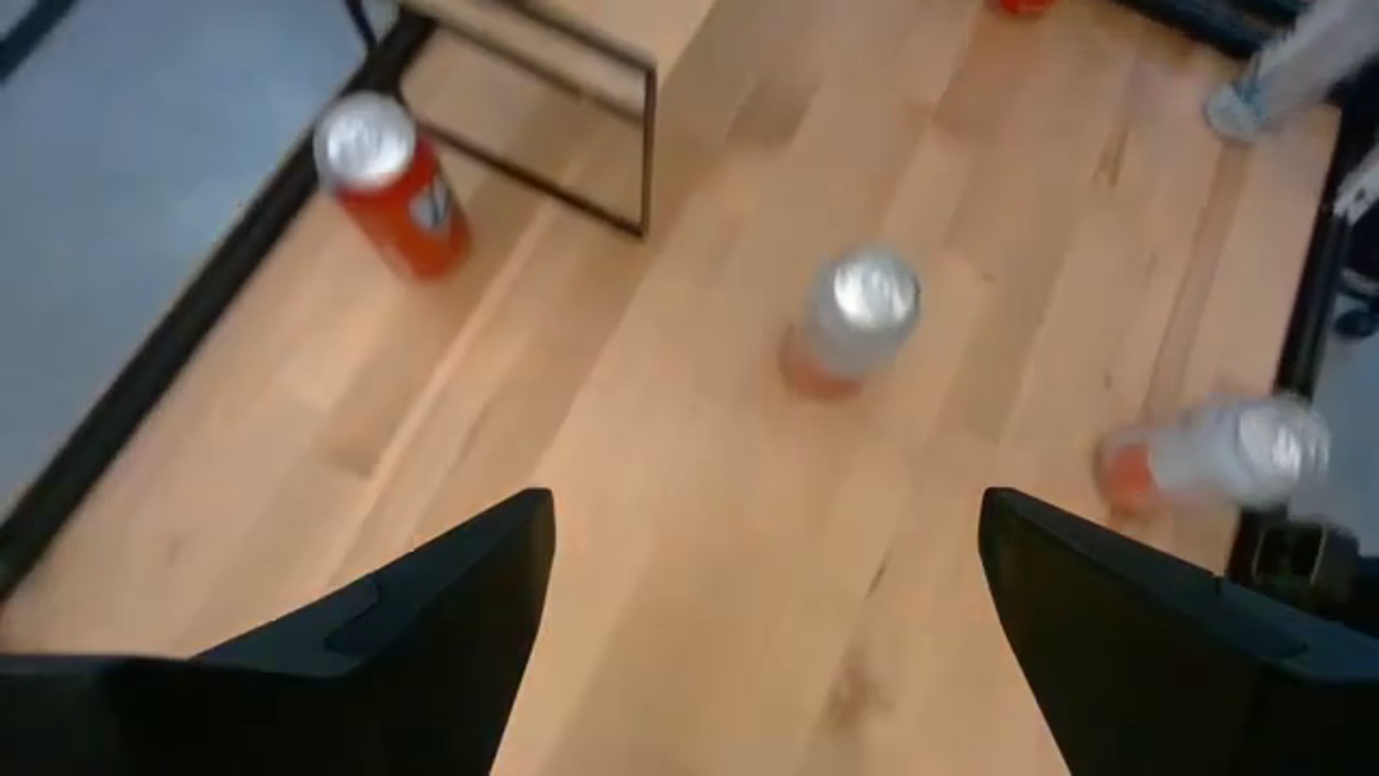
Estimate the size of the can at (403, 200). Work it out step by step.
Physical span ≈ 12.4 cm
Edges: (335, 106), (453, 268)
Apparent span = √((453 − 335)² + (268 − 106)²) = 200 px
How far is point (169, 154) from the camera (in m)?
1.392
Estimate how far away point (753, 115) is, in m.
0.553
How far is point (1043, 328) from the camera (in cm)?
53.0
